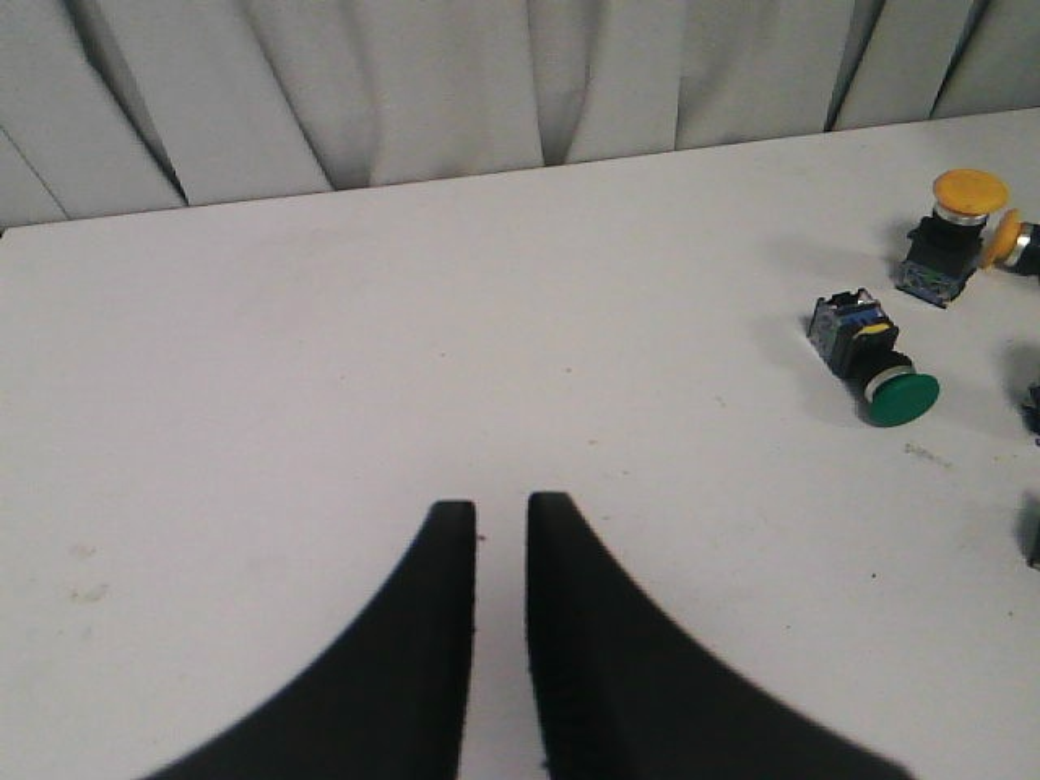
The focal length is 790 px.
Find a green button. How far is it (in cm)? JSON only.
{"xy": [904, 397], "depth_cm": 42.1}
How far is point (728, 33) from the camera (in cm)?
55.2
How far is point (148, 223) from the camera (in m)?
0.62
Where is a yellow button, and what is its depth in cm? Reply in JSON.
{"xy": [972, 194], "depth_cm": 44.9}
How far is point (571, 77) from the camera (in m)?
0.57
